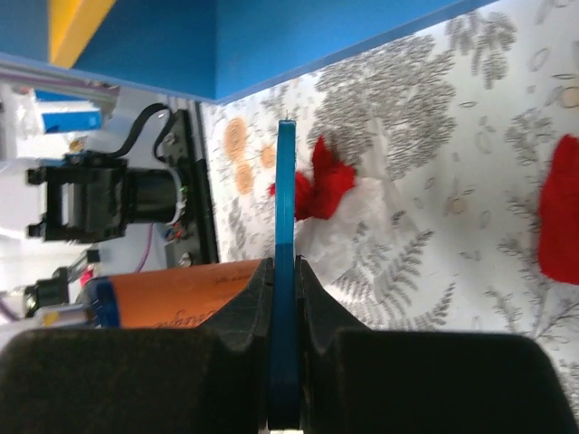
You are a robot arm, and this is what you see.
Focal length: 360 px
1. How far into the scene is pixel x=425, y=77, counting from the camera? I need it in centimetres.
Maybe 18.7cm.
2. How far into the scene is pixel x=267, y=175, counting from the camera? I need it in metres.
It's about 0.295m away.
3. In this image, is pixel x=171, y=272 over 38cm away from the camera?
No.
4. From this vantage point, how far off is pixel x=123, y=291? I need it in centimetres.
Around 19.5cm.
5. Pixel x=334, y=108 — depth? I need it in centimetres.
23.7cm from the camera.
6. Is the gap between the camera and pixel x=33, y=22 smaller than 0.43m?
Yes.
